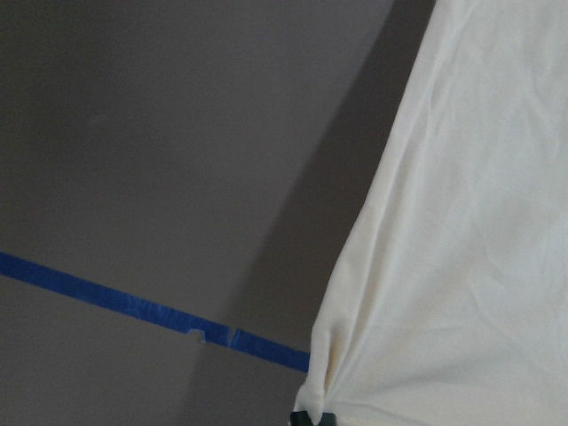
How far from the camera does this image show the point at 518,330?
214 mm

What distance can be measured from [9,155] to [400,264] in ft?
0.608

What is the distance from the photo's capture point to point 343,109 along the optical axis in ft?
0.643

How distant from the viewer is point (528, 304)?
0.705ft

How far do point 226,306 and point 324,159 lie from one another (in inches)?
3.35

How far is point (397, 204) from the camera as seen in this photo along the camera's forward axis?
7.90 inches

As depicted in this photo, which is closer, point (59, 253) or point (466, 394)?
point (59, 253)

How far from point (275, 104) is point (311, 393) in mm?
128

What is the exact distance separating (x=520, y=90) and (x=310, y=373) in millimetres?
169

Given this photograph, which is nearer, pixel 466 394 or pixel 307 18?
pixel 307 18

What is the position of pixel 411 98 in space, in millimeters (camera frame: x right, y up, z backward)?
(61, 56, -197)

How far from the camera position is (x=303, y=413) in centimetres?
16.4

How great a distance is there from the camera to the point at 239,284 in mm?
199

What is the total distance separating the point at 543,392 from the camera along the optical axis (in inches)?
8.69

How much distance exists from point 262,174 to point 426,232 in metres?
0.086

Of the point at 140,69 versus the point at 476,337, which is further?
the point at 476,337

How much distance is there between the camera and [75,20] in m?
0.178

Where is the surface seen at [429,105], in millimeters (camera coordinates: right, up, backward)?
(70, 53, -199)

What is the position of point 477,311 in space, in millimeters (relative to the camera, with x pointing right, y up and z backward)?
(98, -49, -210)

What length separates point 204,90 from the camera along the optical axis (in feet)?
0.616

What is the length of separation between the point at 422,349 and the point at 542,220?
0.092m
